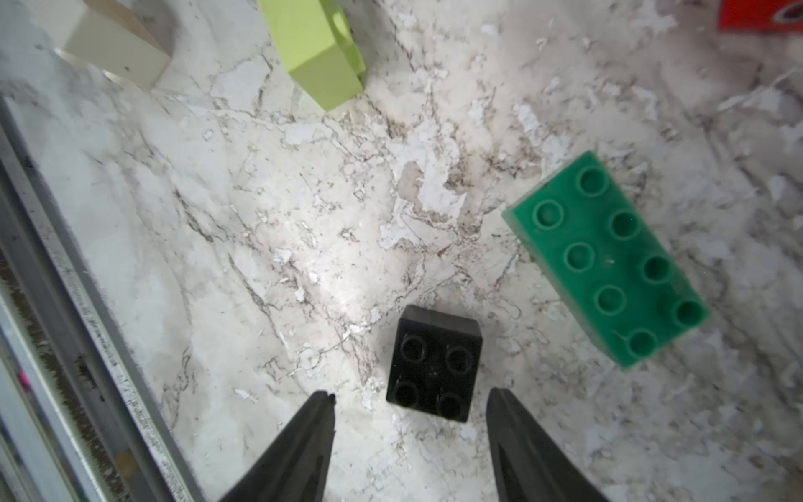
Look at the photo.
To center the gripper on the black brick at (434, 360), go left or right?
Right
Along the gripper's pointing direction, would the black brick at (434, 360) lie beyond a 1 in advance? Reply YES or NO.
NO
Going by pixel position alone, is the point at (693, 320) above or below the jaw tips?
Above
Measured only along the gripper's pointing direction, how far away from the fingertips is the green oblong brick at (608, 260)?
~21 mm
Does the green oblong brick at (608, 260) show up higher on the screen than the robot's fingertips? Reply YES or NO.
YES
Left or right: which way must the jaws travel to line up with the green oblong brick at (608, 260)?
Right
